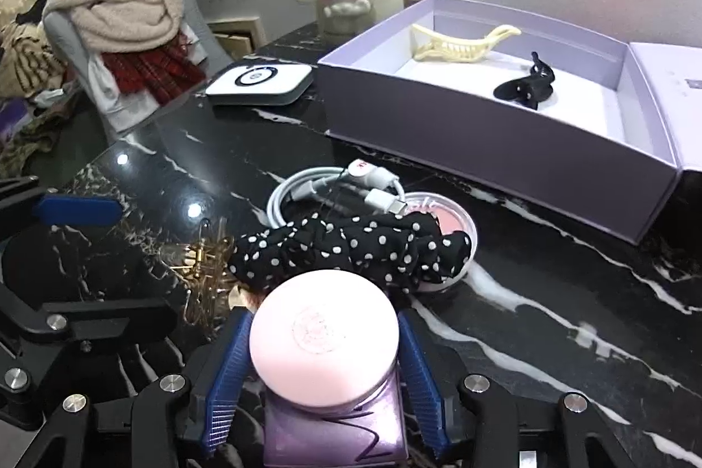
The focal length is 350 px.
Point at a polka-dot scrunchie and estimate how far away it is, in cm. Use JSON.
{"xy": [349, 250], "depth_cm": 13.0}
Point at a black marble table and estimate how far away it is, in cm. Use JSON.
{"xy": [558, 290], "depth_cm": 14.0}
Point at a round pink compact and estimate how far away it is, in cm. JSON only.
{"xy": [324, 346], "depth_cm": 10.4}
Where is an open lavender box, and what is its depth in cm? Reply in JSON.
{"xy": [491, 143], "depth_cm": 17.0}
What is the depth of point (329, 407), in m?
0.094
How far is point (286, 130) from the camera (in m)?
0.260
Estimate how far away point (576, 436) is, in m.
0.050
